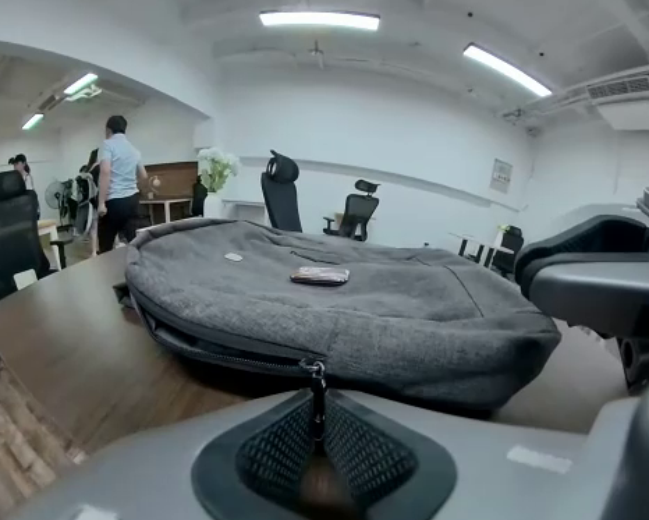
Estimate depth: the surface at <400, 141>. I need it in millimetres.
3062 mm.
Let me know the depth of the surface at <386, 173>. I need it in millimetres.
3237 mm.
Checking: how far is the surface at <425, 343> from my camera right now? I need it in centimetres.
9.6 cm.
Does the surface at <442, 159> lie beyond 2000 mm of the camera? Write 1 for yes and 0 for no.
1
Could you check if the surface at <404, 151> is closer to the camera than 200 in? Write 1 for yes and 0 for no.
1
